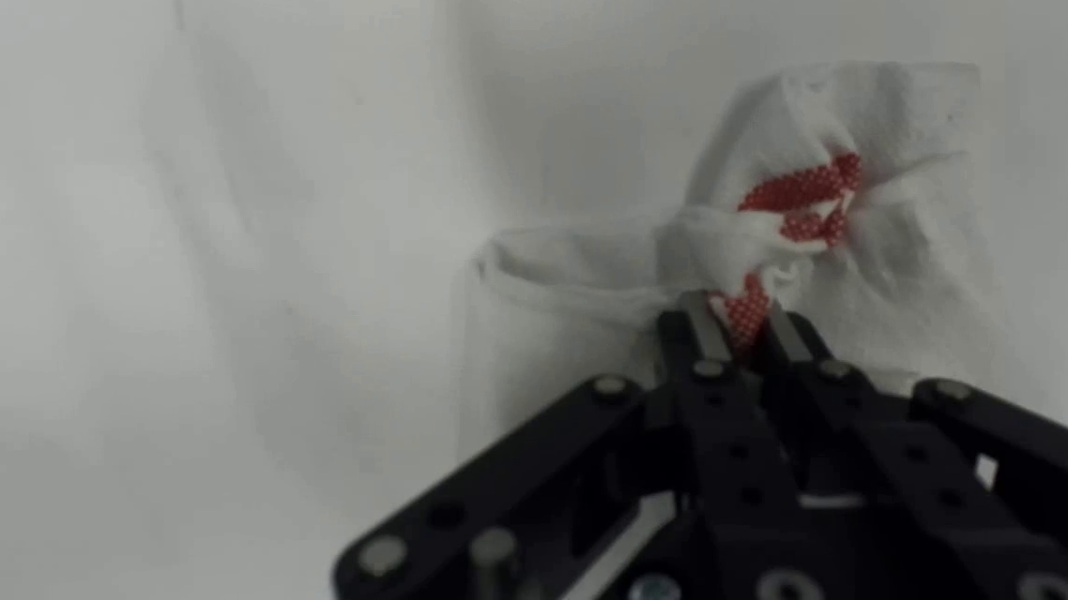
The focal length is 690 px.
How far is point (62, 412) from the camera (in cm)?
21.2
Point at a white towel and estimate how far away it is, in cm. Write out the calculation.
Location: (822, 226)
Opposite edges: (467, 285), (974, 214)
Size in pixels = √((974 - 467)² + (285 - 214)²) = 512 px
Real size ≈ 13.1 cm
Depth = focal length · real size / size in pixels = 690 · 13.1 / 512 = 17.7 cm
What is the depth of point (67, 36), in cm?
17.9
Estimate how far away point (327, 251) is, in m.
0.19
